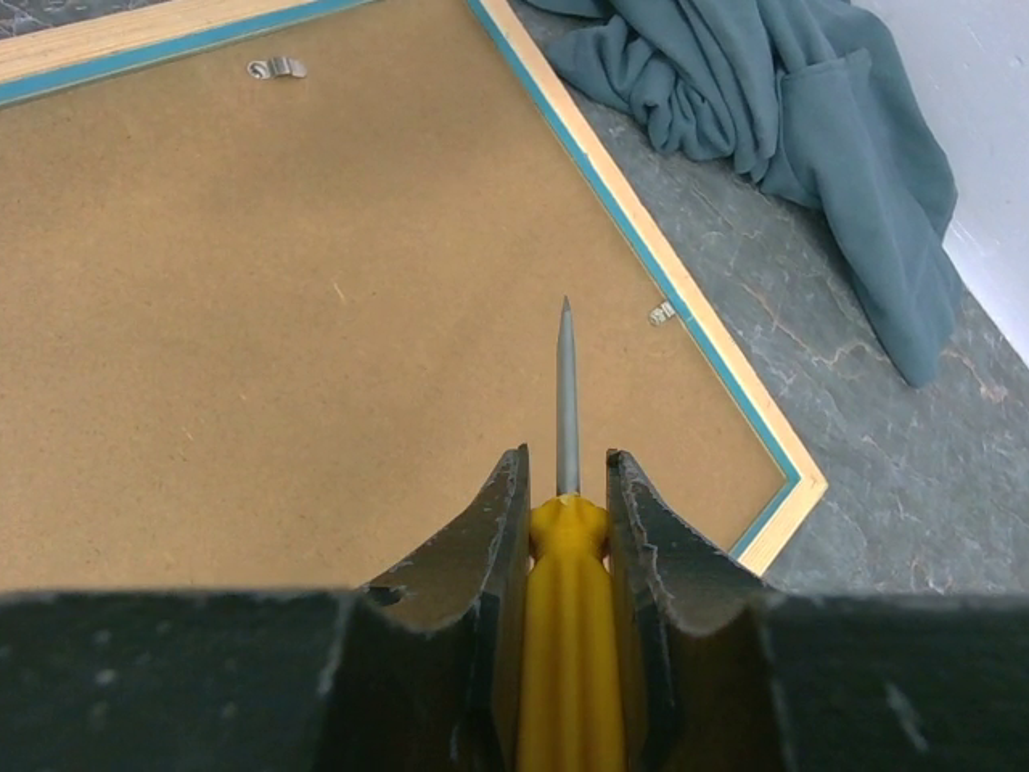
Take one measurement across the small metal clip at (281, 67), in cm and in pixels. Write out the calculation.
Physical size: about 2.2 cm
Edge pixels: (248, 67), (306, 67)
Apparent size = 306 - 248 = 58 px
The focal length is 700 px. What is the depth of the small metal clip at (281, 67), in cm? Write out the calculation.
Distance from the camera = focal length * physical size / apparent size = 700 * 2.2 / 58 = 26.6 cm
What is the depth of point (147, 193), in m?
0.244
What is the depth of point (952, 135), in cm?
48.6
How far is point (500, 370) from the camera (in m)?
0.300
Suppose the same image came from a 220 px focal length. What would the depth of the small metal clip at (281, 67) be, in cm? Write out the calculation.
Distance from the camera = focal length * physical size / apparent size = 220 * 2.2 / 58 = 8.3 cm
